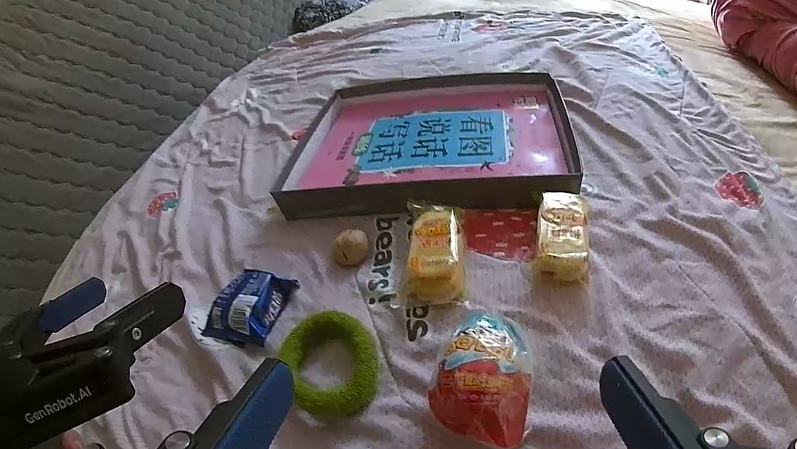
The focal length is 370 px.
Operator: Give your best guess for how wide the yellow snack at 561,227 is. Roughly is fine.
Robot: 4 cm
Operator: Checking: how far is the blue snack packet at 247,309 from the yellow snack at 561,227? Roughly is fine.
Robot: 25 cm
